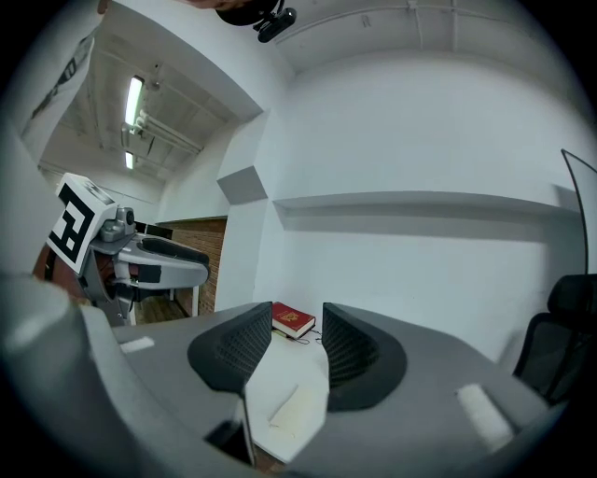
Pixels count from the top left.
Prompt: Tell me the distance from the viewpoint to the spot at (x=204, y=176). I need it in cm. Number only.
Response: 150.6

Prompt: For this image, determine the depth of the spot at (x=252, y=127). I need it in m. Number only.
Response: 0.755

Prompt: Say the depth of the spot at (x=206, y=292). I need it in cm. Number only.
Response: 129.8

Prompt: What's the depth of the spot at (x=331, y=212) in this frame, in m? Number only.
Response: 0.732

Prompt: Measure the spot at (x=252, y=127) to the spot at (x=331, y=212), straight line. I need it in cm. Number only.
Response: 75.2

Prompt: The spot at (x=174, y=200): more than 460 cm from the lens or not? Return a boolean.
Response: false

